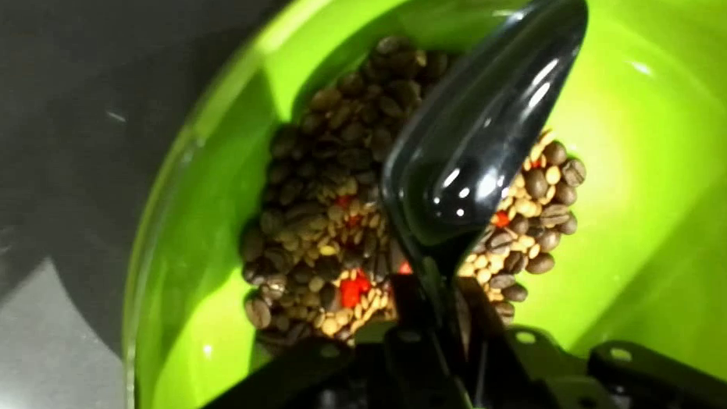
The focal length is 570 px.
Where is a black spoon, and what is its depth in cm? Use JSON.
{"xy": [486, 120], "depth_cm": 13.5}
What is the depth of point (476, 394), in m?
0.138
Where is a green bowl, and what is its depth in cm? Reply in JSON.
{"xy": [678, 130], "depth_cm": 17.2}
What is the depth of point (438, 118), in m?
0.137
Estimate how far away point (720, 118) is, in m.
0.161
